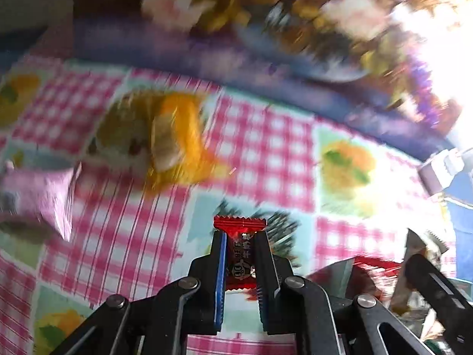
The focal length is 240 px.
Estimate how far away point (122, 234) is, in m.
0.177
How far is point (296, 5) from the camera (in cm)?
19.4
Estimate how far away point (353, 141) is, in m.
0.287
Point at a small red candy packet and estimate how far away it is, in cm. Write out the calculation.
Position in the image: (241, 229)
Edges: (235, 289), (240, 217)
Apparent size = √((240 − 235)² + (289 − 217)²) = 72 px
Real size ≈ 3.9 cm
Depth = focal length × real size ÷ apparent size = 240 × 3.9 ÷ 72 = 13.0 cm
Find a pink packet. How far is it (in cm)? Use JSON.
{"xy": [37, 197], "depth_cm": 13.9}
